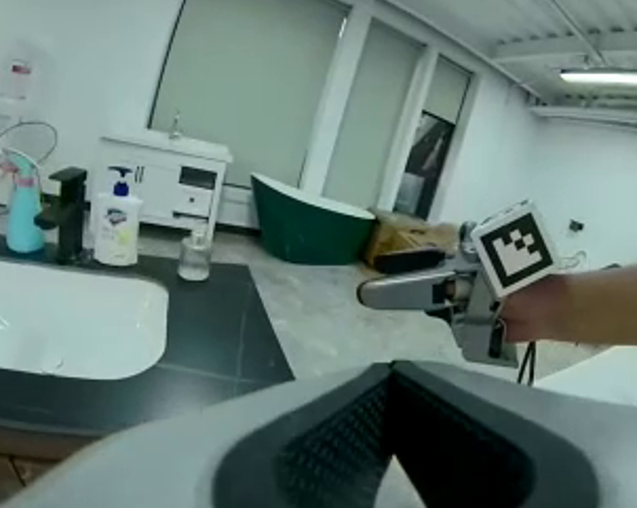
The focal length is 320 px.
<question>Please tell me the depth of point (553,30) as seen from the camera.</question>
<answer>7.1 feet</answer>
<question>Please tell me the depth of point (576,279) as seen from the camera.</question>
<answer>0.8 feet</answer>
<question>Please tell me the depth of point (536,260) as seen from the camera.</question>
<answer>0.8 feet</answer>
<question>Please tell me the depth of point (418,315) as seen from the camera.</question>
<answer>8.2 feet</answer>
<question>Please tell me the depth of point (576,199) as seen from the camera.</question>
<answer>11.3 feet</answer>
<question>Please tell me the depth of point (587,260) as seen from the camera.</question>
<answer>10.1 feet</answer>
<question>Tell me if point (538,45) is nearer to the camera than 4.9 feet.</question>
<answer>Nope</answer>
